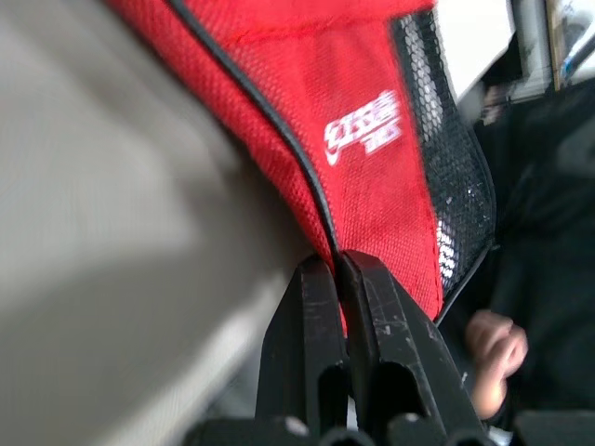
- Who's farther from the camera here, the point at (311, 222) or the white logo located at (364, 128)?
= white logo located at (364, 128)
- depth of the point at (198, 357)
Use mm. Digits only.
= 99
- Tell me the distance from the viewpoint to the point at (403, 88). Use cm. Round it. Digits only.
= 14
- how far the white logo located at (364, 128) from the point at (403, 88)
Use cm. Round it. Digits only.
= 4
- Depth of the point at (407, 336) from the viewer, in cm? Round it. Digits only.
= 7
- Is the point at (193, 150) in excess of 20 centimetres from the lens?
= No
